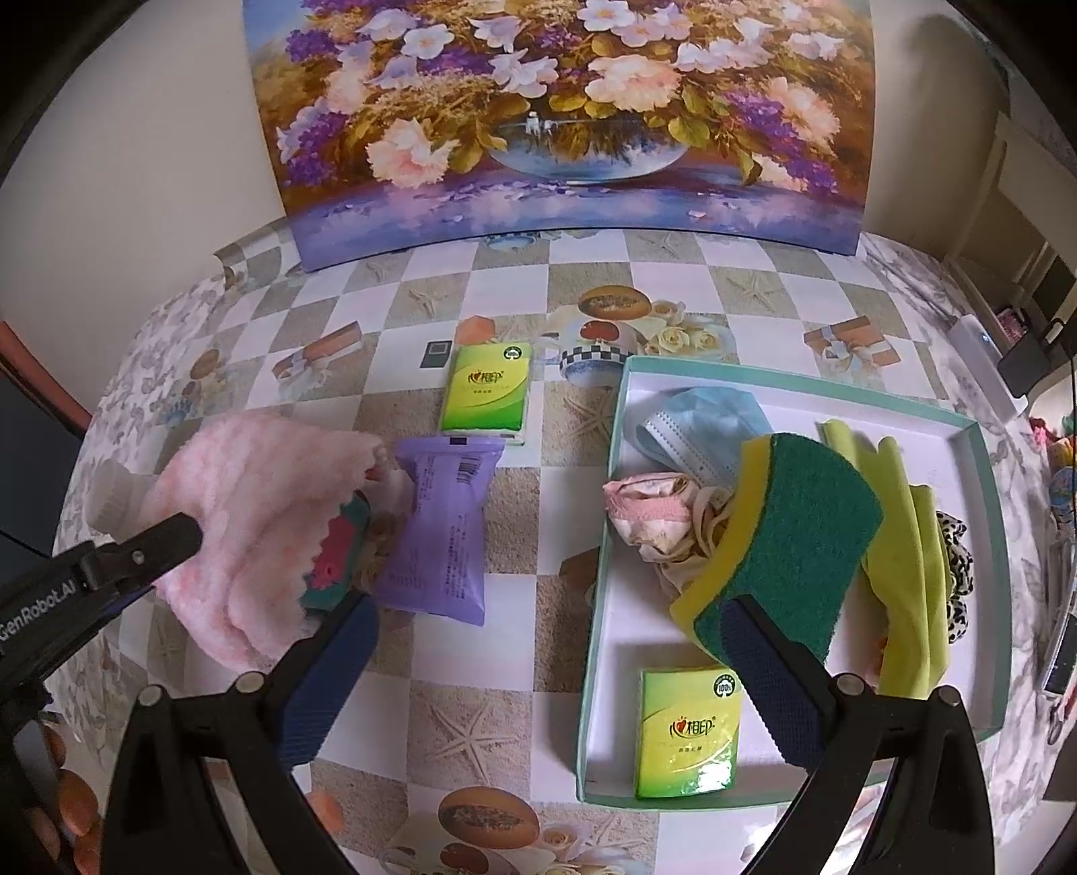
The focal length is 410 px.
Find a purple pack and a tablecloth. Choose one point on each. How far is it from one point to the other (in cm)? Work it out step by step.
Purple pack: pixel (441, 532), depth ≈ 20.1 cm
Tablecloth: pixel (512, 526), depth ≈ 22.5 cm
Gap across the image ≈ 3.4 cm
Depth gap = 22.5 − 20.1 = 2.4 cm
Total distance = √(gap across the image² + depth gap²) = √(3.4² + 2.4²) = 4.2 cm
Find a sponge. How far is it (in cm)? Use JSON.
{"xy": [788, 539], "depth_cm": 13.8}
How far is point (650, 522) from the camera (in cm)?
17.3
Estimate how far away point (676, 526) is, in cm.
17.5
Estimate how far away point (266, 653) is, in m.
0.141
